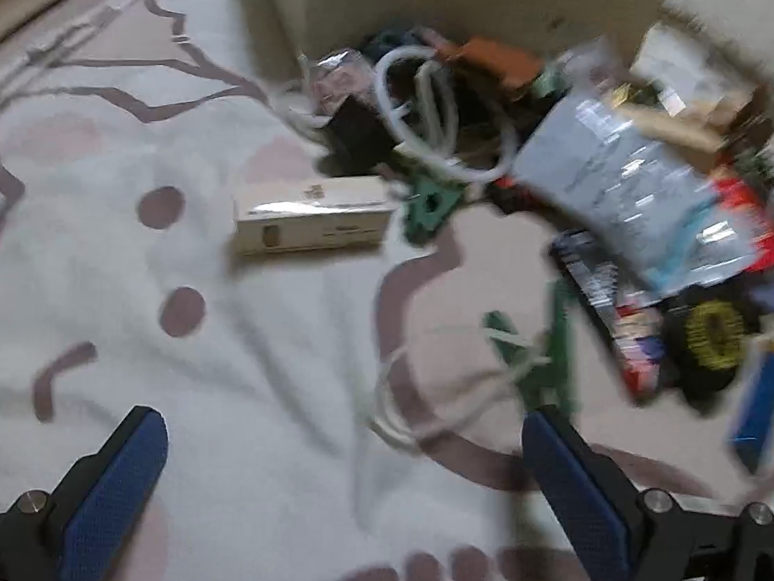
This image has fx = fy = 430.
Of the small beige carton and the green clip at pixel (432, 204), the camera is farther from the green clip.
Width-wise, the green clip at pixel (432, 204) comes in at 1.8 centimetres.
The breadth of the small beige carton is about 2.4 centimetres.
